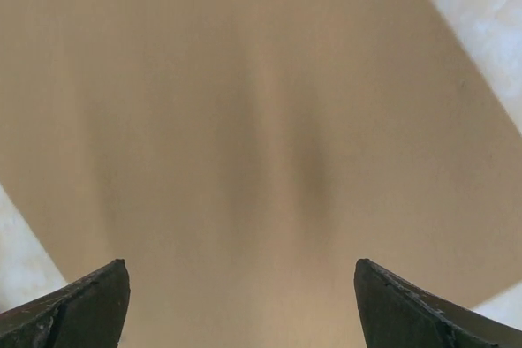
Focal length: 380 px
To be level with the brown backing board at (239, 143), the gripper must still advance 117 mm.
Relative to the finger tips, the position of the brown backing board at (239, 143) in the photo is higher.
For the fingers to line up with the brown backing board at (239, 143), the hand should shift 4 mm left.
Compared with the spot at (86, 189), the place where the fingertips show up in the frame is lower.
